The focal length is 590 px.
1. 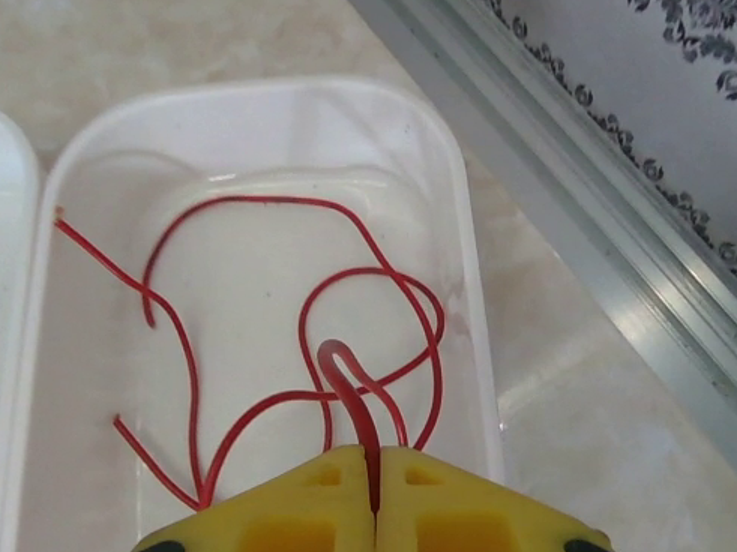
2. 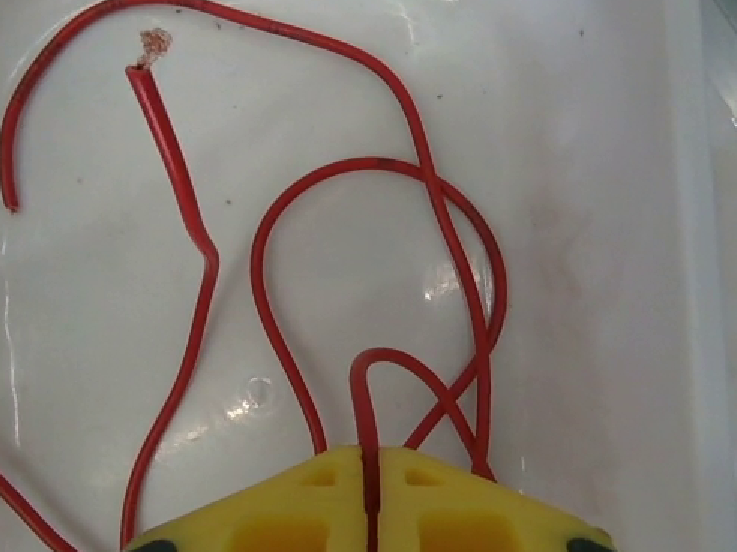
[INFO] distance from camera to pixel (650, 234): 9.6 centimeters.
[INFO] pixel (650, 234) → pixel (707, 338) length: 1.9 centimeters.
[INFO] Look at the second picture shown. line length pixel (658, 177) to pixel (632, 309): 2.4 centimeters.
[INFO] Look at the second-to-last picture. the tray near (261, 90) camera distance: 23.7 centimeters.
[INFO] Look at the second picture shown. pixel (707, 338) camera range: 8.6 centimeters.
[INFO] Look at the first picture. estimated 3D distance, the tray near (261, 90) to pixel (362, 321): 10.8 centimeters.
